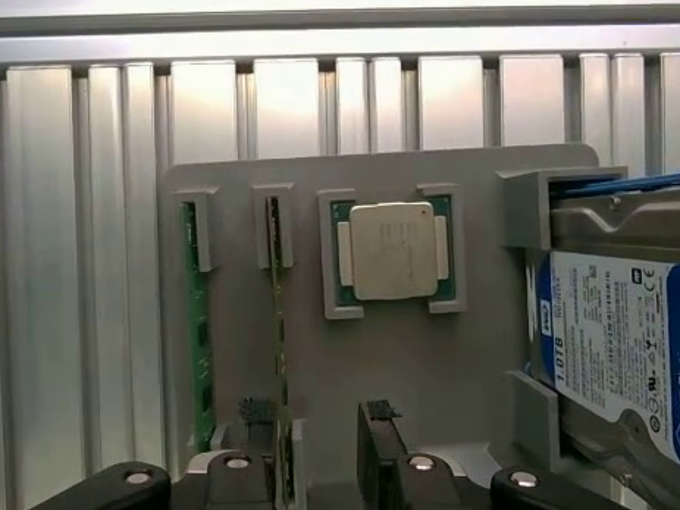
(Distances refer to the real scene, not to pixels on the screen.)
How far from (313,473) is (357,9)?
0.731 feet

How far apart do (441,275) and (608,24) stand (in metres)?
0.155

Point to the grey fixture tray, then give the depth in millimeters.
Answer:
(413, 363), 280 millimeters

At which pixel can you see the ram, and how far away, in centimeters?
(278, 319), 26.3 centimeters

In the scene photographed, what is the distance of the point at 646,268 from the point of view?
0.186m

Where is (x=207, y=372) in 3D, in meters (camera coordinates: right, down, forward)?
(-0.061, 0.054, 0.263)

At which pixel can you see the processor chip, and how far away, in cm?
(394, 252), 26.2 cm

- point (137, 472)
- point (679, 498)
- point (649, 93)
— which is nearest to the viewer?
point (137, 472)

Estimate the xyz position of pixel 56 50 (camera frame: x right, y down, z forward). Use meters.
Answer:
(-0.135, -0.097, 0.262)

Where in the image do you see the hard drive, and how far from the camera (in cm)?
[626, 347], 20.0 cm

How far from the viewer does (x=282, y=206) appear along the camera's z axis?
0.248 meters

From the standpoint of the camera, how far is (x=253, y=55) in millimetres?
272

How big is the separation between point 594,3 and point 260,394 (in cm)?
24.8

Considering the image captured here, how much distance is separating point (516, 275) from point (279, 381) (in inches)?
4.81

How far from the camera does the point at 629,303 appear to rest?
0.197 metres

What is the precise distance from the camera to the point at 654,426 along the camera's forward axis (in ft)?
0.618

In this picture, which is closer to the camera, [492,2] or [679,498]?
[679,498]

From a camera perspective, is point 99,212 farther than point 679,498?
Yes

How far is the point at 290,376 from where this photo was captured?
27.4 cm

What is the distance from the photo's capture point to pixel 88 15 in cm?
26.3

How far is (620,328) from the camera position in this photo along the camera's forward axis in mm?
203
